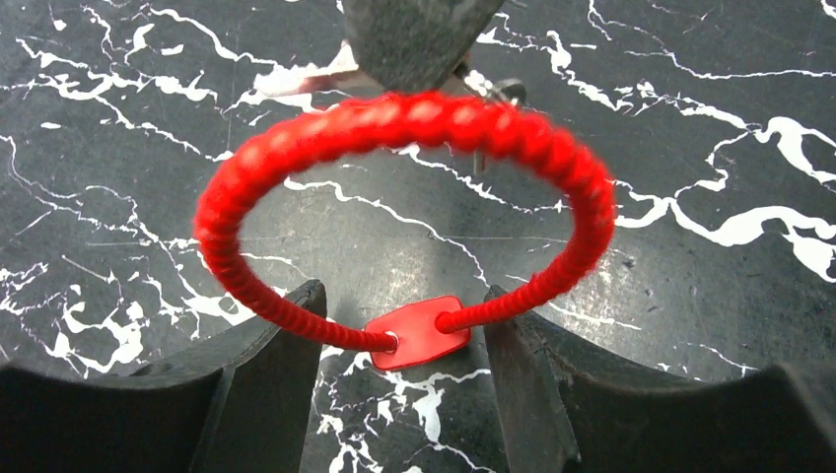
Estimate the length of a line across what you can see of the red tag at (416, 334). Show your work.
Actual span ~ 2.0 cm
Endpoints: (409, 303), (424, 363)
Span in the image = sqrt((424 - 409)**2 + (363 - 303)**2) = 62 px
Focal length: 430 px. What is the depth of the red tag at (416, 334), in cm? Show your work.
Distance = focal length * actual span / span in the image = 430 * 2.0 / 62 = 13.9 cm
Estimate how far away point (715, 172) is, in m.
0.175
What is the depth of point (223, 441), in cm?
6.8
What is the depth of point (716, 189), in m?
0.173
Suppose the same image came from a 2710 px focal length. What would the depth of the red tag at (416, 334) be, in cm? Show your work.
Distance = focal length * actual span / span in the image = 2710 * 2.0 / 62 = 87.4 cm
